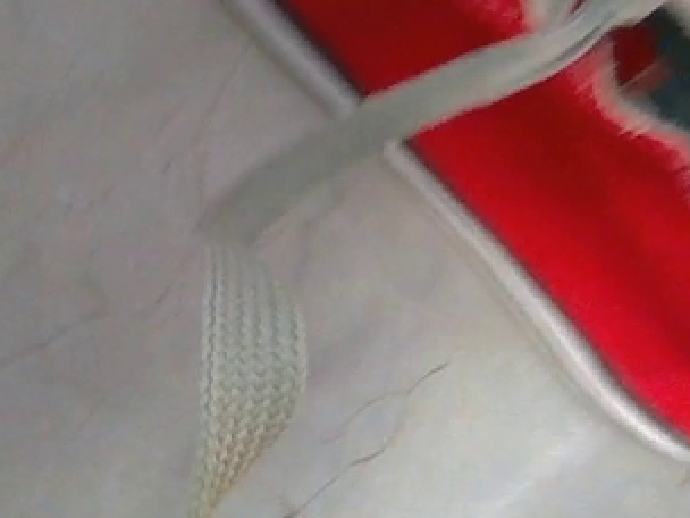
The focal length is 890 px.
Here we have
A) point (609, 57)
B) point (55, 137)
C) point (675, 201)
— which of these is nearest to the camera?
point (609, 57)

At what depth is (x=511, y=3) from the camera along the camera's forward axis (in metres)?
0.177

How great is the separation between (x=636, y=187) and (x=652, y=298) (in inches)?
0.89

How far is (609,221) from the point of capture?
0.187 metres

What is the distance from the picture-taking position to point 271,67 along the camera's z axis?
0.697 ft

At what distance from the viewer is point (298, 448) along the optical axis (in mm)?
217

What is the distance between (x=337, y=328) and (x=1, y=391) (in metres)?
0.082

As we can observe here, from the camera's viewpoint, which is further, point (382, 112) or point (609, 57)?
point (382, 112)

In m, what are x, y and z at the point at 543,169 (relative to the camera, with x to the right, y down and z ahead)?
(0.038, -0.018, 0.185)

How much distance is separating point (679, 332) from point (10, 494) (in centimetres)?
15.2

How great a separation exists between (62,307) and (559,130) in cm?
11.6

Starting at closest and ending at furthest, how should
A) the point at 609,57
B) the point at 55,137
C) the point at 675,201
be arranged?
the point at 609,57 < the point at 675,201 < the point at 55,137

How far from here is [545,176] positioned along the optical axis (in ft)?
0.606

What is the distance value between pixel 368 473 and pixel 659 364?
0.071 m

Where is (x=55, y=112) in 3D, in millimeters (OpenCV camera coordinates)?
(-68, -35, 204)

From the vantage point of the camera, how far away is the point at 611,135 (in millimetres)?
175

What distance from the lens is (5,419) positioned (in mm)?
204

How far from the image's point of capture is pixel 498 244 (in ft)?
0.645

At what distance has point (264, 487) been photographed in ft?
0.708

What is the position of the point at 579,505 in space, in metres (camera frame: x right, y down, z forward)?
(0.056, 0.060, 0.230)

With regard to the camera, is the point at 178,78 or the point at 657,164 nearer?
the point at 657,164

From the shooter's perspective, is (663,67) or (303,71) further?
(303,71)
